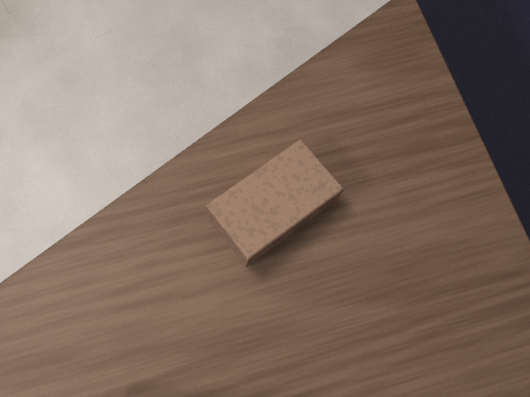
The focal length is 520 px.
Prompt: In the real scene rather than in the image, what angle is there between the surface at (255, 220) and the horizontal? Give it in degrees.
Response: 0

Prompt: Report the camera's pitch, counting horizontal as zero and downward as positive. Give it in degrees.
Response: 70

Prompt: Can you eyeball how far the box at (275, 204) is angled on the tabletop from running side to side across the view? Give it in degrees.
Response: 38

